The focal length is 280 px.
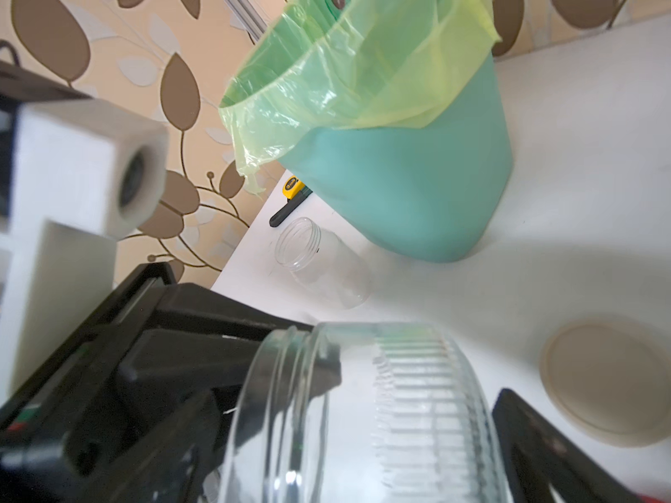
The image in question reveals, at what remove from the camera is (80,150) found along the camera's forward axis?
8.7 cm

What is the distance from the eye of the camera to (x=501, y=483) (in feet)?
0.24

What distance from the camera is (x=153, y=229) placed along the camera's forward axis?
2.287ft

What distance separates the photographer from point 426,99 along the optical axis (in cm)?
18.0

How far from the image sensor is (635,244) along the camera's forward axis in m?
0.23

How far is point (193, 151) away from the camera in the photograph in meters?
0.71

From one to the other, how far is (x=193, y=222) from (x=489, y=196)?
0.69m

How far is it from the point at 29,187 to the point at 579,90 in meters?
0.50

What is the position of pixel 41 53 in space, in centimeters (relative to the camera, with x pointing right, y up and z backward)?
(-53.8, 33.9, -54.3)

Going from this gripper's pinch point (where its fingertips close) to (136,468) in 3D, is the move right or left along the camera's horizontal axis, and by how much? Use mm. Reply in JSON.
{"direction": "left", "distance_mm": 51}

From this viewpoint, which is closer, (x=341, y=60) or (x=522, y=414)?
(x=522, y=414)

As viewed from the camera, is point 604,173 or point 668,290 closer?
point 668,290

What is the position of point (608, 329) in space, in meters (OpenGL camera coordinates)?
(0.222, -0.059, -0.216)

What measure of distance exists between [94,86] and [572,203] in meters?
0.84

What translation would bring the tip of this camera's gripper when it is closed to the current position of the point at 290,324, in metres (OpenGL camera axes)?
(-0.030, 0.012, -0.059)

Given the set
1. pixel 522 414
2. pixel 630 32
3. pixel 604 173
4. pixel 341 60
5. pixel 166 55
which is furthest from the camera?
pixel 166 55

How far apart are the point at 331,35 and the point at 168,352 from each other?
0.17 metres

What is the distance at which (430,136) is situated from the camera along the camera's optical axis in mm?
214

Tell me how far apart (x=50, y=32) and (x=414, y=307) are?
78.9cm

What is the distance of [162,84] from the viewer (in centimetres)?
65.1

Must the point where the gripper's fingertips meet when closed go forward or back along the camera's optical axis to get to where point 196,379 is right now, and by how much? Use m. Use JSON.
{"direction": "forward", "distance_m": 0.025}

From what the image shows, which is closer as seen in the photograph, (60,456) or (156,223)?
(60,456)

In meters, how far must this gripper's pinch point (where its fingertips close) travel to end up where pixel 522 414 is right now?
0.05

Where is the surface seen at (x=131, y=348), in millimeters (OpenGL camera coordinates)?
(-80, -36, -116)

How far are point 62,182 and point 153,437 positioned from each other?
74 millimetres

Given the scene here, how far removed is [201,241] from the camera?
2.503 ft

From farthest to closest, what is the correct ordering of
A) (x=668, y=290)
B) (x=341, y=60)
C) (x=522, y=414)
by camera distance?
(x=668, y=290)
(x=341, y=60)
(x=522, y=414)
